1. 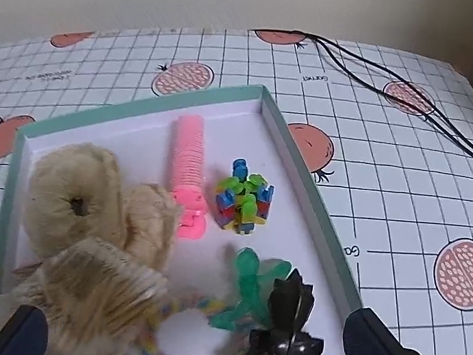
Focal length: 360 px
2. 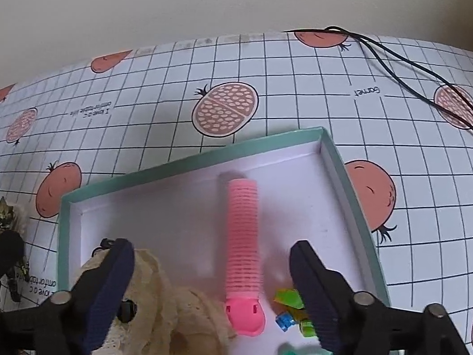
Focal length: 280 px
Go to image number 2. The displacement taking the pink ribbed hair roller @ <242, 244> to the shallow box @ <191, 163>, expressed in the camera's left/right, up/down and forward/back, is 3.5 centimetres to the left, 5.2 centimetres up and 4.2 centimetres forward.
